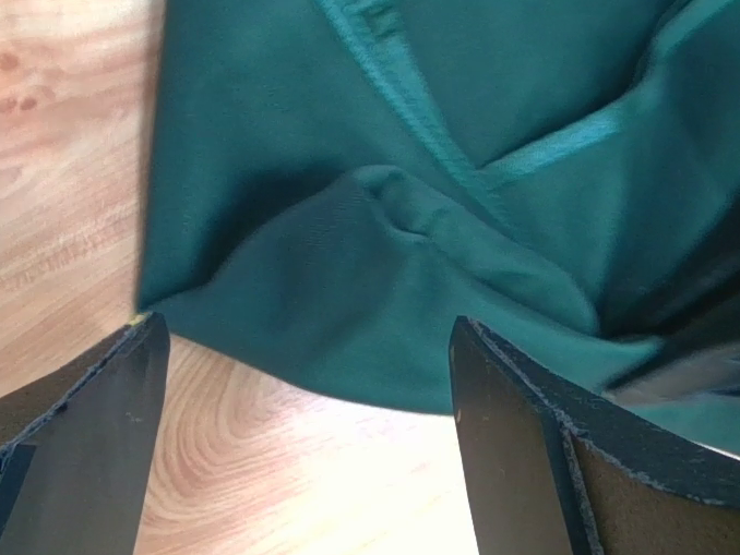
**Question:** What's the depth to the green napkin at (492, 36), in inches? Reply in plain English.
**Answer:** 8.7 inches from the camera.

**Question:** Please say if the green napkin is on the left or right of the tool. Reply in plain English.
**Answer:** Hmm, right.

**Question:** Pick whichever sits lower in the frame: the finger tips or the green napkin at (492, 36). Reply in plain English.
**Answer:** The finger tips are lower in the frame.

